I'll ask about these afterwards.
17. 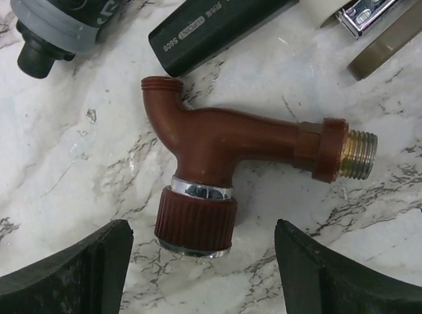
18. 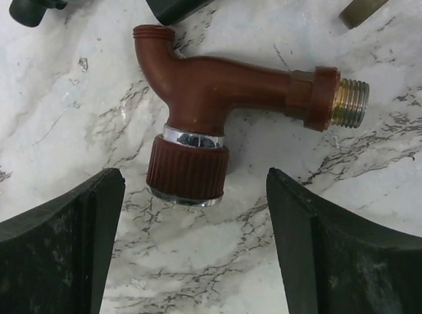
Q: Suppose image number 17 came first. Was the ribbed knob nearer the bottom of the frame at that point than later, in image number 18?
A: Yes.
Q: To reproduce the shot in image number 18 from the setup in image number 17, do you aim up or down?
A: Down.
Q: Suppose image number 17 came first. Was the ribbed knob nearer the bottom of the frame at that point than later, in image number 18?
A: Yes.
